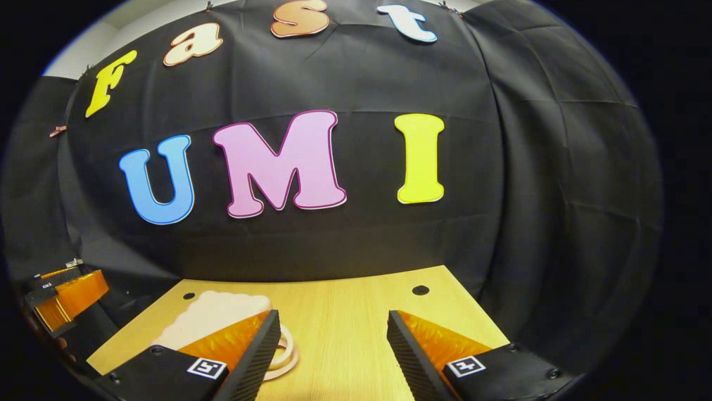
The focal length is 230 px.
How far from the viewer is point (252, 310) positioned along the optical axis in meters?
0.395

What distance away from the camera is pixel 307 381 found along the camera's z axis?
0.316 meters

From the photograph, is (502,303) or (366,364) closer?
(366,364)

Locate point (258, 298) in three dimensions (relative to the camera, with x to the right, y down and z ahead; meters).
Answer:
(-0.222, 0.258, 0.439)

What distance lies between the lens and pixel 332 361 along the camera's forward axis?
0.383 m

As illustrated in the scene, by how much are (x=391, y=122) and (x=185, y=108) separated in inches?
23.83

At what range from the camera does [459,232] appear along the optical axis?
736 millimetres

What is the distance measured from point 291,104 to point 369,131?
227mm

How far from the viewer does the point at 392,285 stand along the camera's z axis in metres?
0.702

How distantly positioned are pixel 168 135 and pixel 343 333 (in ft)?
2.679

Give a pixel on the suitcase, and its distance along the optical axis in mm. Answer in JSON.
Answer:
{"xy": [215, 314], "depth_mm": 361}

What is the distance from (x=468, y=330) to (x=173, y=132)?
1028mm

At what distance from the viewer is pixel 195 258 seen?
0.622m

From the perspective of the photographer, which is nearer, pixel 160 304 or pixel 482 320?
pixel 482 320

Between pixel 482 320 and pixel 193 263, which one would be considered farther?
pixel 193 263

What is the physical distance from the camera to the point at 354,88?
55.4cm

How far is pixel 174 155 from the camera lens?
1.576ft

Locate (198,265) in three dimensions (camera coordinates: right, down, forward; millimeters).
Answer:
(-573, 265, 643)
